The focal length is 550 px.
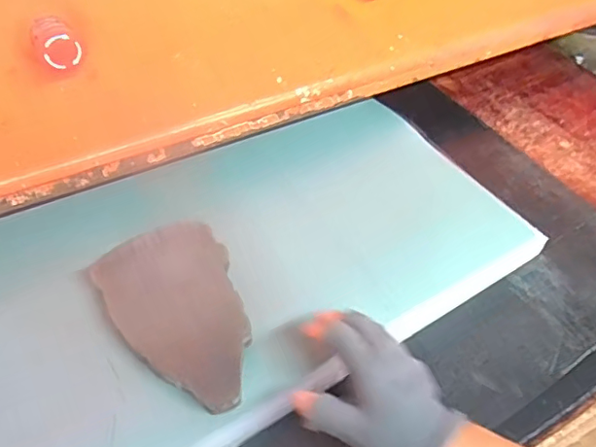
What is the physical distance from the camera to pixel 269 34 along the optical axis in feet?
1.87

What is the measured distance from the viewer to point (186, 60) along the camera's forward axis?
1.790ft

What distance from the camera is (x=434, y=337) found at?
1.766ft

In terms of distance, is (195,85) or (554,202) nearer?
(195,85)

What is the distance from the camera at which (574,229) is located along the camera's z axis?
635mm

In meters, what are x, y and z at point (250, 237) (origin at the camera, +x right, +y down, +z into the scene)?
(-0.053, 0.016, 0.612)

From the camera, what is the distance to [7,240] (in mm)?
581

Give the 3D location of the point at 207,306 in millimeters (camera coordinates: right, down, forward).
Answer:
(-81, 75, 490)

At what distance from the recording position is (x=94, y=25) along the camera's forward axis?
48.3 cm

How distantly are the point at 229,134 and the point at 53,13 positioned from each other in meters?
0.21

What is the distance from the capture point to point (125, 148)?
557 mm

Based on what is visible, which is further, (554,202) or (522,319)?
(554,202)

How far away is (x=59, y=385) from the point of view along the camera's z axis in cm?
46.2

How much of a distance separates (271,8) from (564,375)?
0.46 metres

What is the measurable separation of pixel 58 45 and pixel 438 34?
1.506 feet

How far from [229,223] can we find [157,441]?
248mm

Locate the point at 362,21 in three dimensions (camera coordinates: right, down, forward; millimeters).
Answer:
(72, -227, 613)

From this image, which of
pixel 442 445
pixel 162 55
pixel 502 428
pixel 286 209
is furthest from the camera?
pixel 286 209

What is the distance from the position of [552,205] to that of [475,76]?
0.30 metres

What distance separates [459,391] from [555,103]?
0.52 metres

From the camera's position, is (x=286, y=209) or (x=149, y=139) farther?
(x=286, y=209)

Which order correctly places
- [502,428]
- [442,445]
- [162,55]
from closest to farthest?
1. [442,445]
2. [502,428]
3. [162,55]

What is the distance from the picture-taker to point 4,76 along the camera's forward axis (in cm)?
46.0
